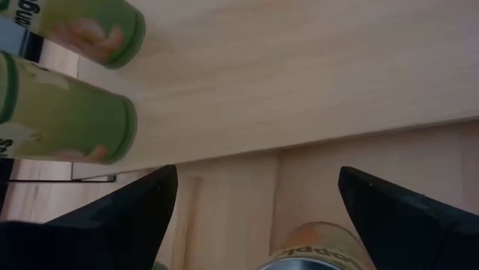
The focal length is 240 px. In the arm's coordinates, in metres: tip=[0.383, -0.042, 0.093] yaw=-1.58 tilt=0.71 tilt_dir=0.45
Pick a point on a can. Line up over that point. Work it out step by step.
Can: at (69, 121)
Where the gripper would land: (298, 191)
Gap right in the image ≈ -0.135 m
Gap up in the image ≈ 0.045 m
Image right, in the arm's axes = (cos(yaw), sin(yaw)) = (cos(-1.58), sin(-1.58)) = (-0.009, -1.000)
Image up, in the arm's axes = (-sin(yaw), cos(yaw)) = (1.000, -0.009)
Move = gap right × image right + gap up × image up = -0.135 × (-0.009, -1.000) + 0.045 × (1.000, -0.009) = (0.046, 0.135) m
Goal = tip + move = (0.383, -0.042) + (0.046, 0.135) = (0.429, 0.093) m
Distance to move = √(0.046² + 0.135²) = 0.143 m
Lined up before moving (within 0.02 m)? 0.143 ≥ 0.02, so no
